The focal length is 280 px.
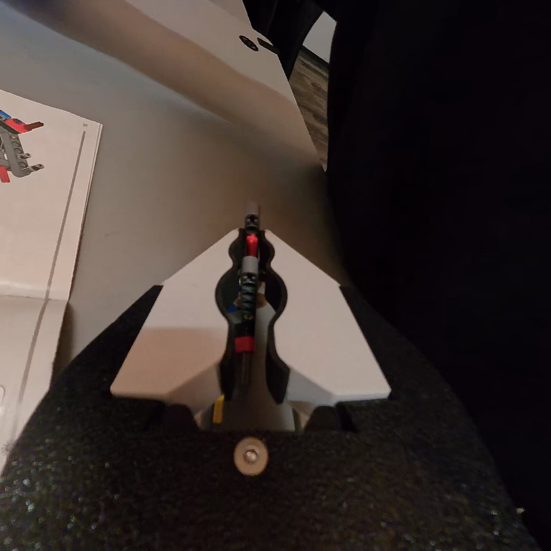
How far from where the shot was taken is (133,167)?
187 millimetres

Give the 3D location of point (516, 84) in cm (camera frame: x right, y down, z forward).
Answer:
(11.6, -9.4, 14.3)

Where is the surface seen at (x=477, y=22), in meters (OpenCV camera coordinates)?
(0.104, -0.133, 0.150)

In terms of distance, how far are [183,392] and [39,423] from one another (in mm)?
29

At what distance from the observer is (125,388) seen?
0.208 ft

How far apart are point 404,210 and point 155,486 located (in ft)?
0.687

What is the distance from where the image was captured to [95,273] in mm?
141

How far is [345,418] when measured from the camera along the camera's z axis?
0.210ft

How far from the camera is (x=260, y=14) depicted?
793 mm

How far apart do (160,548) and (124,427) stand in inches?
0.90

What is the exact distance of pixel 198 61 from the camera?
312mm

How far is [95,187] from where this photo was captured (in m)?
0.163

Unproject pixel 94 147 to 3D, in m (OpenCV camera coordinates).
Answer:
(-0.122, -0.086, 0.174)

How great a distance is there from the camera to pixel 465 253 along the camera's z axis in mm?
177

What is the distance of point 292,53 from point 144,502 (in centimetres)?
123.2

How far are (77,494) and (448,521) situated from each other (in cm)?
5.8

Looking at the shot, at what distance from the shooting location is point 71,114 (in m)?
0.175
